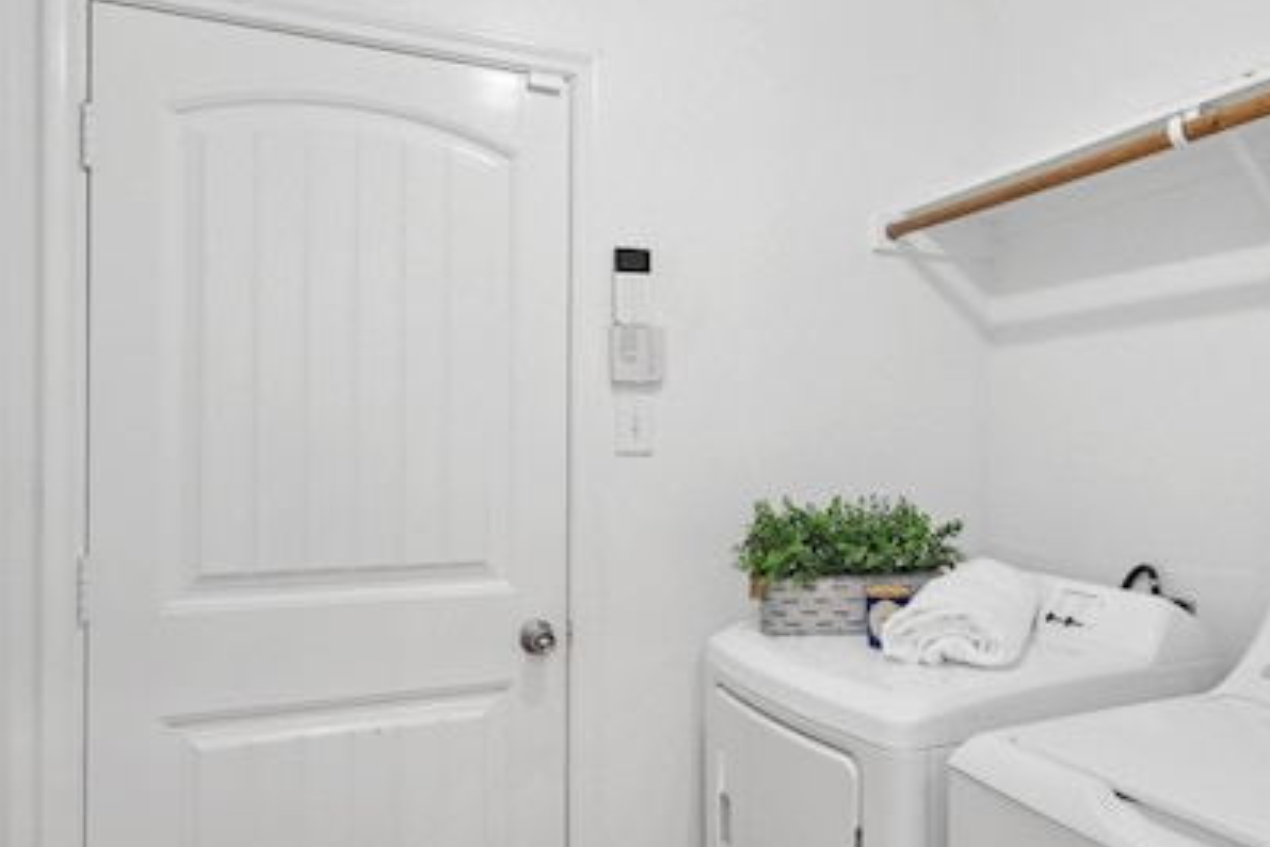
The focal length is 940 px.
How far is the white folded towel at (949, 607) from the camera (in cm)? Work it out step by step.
Edge pixels: (882, 624), (1036, 624)
Actual span ≈ 26.7 cm
Span in the image = 1036 - 882 = 154 px
Depth = focal length · actual span / span in the image = 940 · 26.7 / 154 = 163.0 cm
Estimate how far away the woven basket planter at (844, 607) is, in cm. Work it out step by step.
Edge pixels: (756, 591), (927, 582)
Actual span ≈ 32.8 cm
Span in the image = √((927 - 756)² + (591 - 582)²) = 171 px
Depth = focal length · actual span / span in the image = 940 · 32.8 / 171 = 180.3 cm
